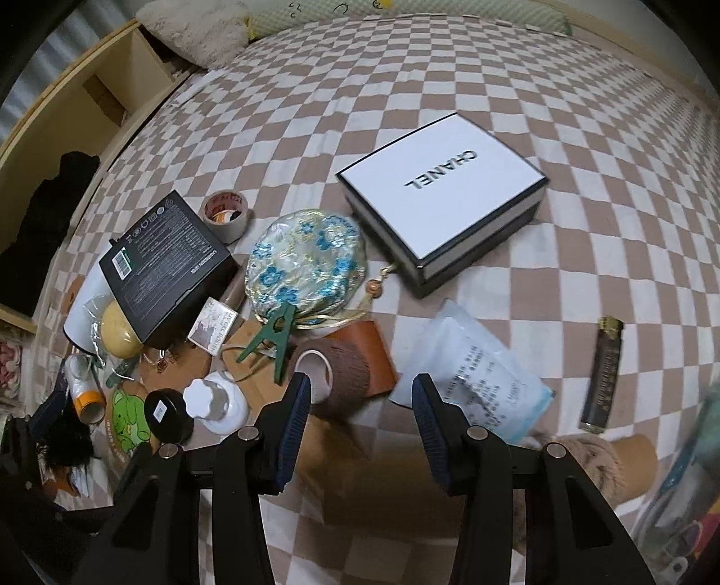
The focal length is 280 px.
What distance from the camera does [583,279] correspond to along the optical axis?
0.157 meters

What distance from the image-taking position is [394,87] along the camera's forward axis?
0.264m

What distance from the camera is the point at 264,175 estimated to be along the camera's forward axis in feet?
0.835

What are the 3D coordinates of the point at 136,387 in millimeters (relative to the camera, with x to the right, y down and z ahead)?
(-226, 78, 202)

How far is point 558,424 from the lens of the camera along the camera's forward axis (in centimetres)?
13.4

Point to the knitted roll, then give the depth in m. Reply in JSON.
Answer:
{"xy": [335, 376], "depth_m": 0.141}

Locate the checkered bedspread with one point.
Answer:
[450, 68]

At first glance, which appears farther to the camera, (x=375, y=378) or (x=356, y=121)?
(x=356, y=121)

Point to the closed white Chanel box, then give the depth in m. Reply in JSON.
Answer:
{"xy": [443, 189], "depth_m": 0.151}

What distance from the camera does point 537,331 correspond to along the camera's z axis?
0.156 meters

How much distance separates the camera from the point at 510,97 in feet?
0.736

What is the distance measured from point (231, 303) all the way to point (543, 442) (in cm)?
24.6

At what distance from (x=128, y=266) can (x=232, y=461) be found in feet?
0.669

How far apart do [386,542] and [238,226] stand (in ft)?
0.899

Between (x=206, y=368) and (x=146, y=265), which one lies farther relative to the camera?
(x=206, y=368)

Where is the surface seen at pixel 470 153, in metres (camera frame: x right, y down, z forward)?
(0.072, -0.104, 0.155)

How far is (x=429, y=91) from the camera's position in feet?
0.815

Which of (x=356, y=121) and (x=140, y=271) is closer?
(x=140, y=271)

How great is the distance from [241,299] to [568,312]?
0.810ft

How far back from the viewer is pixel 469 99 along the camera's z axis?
0.232 meters
